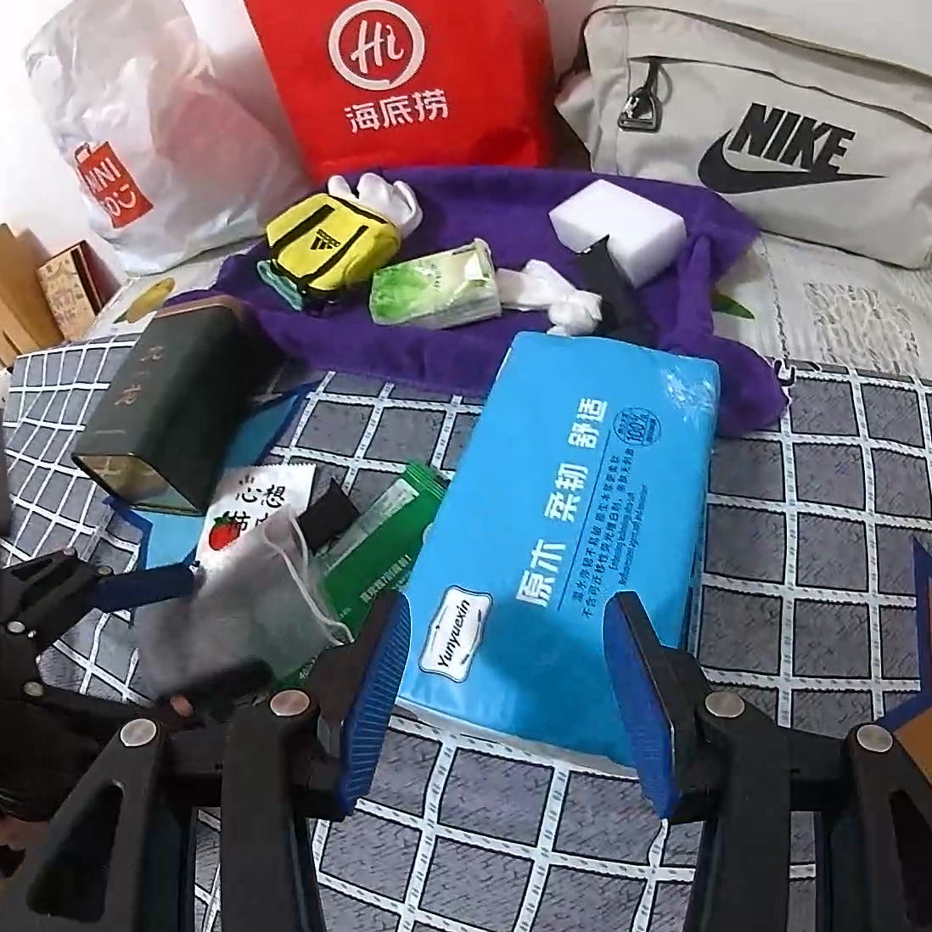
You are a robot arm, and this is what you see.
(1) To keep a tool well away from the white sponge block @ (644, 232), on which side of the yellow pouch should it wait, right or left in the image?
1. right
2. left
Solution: 2
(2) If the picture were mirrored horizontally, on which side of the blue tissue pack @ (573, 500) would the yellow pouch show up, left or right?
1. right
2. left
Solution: 1
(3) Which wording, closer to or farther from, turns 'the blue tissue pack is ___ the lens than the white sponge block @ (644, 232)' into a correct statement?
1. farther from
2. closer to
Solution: 2
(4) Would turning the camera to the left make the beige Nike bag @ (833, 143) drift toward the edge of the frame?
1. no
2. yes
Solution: 2
